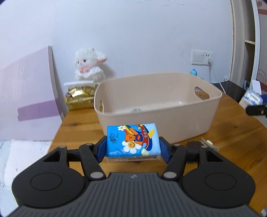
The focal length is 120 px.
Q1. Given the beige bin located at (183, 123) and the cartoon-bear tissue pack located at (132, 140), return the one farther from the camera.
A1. It's the beige bin.

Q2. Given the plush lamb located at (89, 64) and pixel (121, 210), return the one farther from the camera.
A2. It's the plush lamb located at (89, 64).

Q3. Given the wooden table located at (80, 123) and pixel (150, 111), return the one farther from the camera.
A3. It's the wooden table located at (80, 123).

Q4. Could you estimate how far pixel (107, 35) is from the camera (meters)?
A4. That's 0.537 m.

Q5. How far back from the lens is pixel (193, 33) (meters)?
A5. Pixel (193, 33) sits about 0.563 m away.

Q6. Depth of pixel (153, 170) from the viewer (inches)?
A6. The depth is 9.0 in.

